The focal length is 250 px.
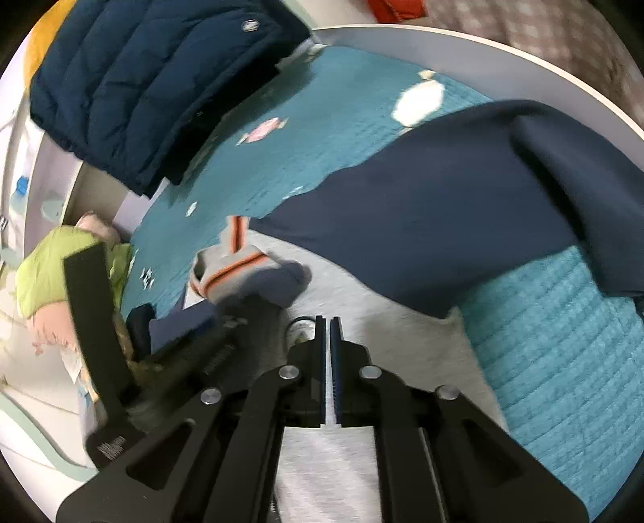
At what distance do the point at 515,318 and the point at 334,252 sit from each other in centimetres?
16.1

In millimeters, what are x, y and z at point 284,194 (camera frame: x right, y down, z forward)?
(-51, -89, 323)

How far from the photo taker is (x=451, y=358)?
0.456 ft

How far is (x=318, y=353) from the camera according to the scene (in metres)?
0.093

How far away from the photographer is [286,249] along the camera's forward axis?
26.1cm

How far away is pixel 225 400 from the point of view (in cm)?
6.5

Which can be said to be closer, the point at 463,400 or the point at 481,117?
the point at 463,400

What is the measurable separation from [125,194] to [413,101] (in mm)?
1096

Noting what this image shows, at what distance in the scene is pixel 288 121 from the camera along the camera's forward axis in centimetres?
41.7

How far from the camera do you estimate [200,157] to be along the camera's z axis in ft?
2.228

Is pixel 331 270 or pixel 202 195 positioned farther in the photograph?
pixel 202 195

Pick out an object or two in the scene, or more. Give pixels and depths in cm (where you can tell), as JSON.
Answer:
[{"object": "navy puffer jacket", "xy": [141, 88]}, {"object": "green soft toy", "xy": [52, 265]}, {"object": "teal quilt", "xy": [564, 342]}, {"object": "round badge", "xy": [300, 327], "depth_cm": 21.2}]

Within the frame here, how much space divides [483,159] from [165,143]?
0.615 meters

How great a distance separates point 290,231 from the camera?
27.0 centimetres

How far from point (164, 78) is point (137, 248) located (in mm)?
696

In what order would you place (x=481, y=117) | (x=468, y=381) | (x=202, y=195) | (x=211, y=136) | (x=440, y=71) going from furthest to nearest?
(x=211, y=136) → (x=202, y=195) → (x=440, y=71) → (x=481, y=117) → (x=468, y=381)

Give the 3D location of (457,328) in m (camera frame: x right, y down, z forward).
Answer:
(0.090, 0.045, 0.145)

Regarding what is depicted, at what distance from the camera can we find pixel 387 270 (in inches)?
7.45
